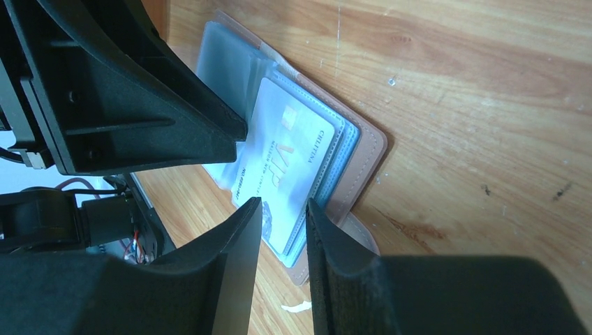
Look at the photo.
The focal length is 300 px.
(1) How far is the spot at (257, 311) from where the picture was taken?
Solution: I'd say 21.9 cm.
(2) Which is the closer of the two, the spot at (450, 39) or the spot at (141, 91)?
Solution: The spot at (450, 39) is closer.
(3) The spot at (233, 256) — depth?
Solution: I'd estimate 8.1 cm.
